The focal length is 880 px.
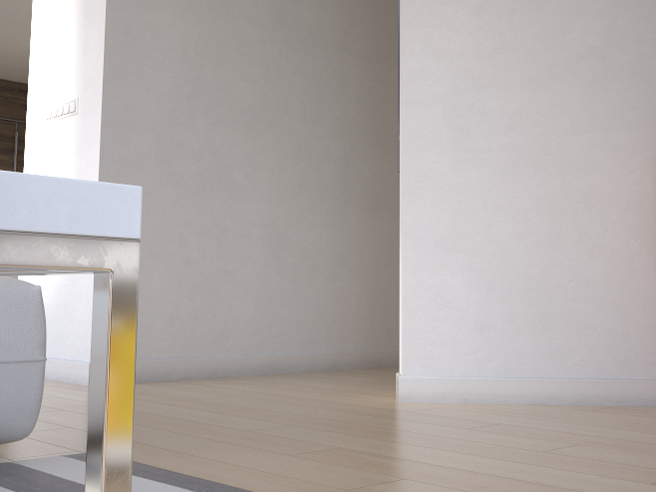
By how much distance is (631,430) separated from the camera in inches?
107

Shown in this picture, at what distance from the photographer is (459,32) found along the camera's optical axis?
137 inches

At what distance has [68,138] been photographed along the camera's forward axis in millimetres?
4147

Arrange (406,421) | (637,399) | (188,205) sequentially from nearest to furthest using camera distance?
(406,421), (637,399), (188,205)

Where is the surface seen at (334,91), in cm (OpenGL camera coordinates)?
(4, 88, -499)

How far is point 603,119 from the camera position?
345 cm

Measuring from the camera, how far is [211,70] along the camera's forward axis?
14.4 ft

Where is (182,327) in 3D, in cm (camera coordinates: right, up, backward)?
(-69, -39, -422)

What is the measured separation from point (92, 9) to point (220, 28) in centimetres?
67

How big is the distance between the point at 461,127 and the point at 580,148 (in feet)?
1.54

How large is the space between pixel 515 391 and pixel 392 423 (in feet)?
2.52

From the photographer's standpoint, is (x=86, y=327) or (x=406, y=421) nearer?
(x=406, y=421)

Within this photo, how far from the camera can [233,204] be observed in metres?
4.45

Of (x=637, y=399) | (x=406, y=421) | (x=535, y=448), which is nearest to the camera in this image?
(x=535, y=448)

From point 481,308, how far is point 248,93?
183cm

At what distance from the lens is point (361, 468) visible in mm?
2045

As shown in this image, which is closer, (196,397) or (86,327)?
(196,397)

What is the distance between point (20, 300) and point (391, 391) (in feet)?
6.79

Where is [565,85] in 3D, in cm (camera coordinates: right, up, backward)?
(94, 63, -346)

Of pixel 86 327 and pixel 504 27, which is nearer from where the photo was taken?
pixel 504 27

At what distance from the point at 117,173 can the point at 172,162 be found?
312mm

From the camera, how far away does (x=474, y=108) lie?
3456 mm

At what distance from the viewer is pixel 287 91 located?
474 cm
